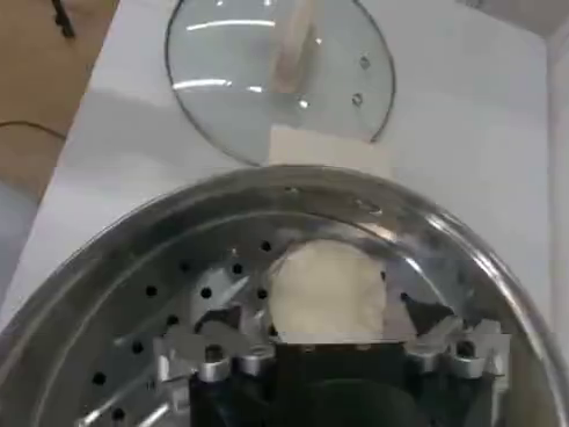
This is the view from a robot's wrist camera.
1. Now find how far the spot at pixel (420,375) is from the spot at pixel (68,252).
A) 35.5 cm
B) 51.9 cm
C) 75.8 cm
A) 35.5 cm
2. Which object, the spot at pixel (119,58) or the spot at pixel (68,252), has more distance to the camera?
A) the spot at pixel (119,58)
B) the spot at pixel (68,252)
A) the spot at pixel (119,58)
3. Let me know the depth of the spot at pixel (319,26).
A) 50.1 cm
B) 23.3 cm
A) 50.1 cm
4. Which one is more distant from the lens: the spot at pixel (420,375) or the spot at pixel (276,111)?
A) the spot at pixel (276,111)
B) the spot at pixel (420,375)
A) the spot at pixel (276,111)
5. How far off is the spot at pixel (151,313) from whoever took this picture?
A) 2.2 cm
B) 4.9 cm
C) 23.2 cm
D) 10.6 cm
C) 23.2 cm
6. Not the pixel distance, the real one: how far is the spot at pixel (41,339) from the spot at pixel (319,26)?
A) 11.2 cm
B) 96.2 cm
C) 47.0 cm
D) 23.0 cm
C) 47.0 cm
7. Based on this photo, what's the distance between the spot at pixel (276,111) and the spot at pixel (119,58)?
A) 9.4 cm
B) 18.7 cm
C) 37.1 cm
B) 18.7 cm
